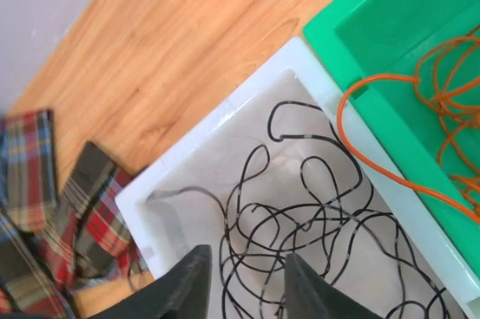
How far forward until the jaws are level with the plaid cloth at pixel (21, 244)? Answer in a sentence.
Depth-wise, along the approach, the plaid cloth lies in front of the fingers by 9.5 centimeters.
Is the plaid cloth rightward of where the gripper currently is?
Nope.
